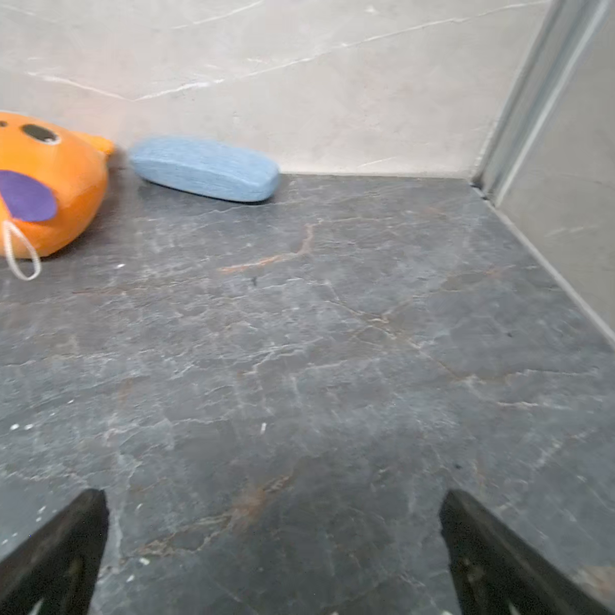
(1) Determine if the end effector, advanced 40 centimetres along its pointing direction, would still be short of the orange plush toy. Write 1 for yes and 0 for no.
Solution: 0
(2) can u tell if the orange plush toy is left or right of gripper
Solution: Left
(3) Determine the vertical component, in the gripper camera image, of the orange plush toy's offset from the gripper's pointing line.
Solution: Up 6.1 centimetres
